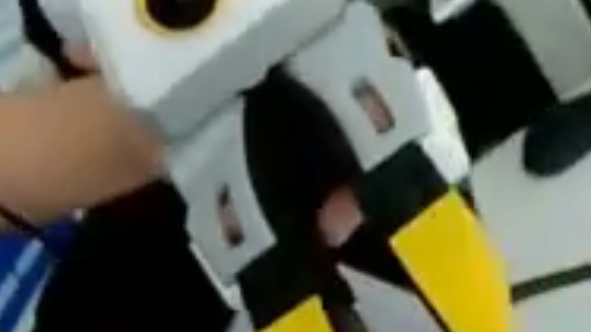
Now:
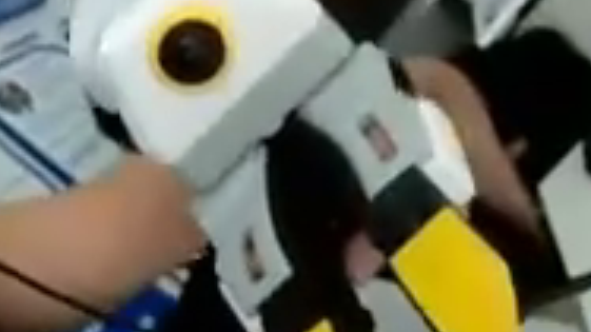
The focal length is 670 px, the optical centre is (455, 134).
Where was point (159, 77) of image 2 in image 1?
[143, 16]
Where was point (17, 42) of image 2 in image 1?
out of view
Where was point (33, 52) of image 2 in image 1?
out of view
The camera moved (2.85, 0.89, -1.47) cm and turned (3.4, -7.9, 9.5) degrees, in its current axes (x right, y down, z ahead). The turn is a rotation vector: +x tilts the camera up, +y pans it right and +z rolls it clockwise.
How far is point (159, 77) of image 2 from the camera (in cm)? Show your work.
Match in image 1: (143, 16)
Lens distortion: too large to triangulate
Depth by eye ≈ 19.3 cm
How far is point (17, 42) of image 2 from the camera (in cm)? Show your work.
Match in image 1: out of view, so can't triangulate
Depth by eye ≈ 199.1 cm
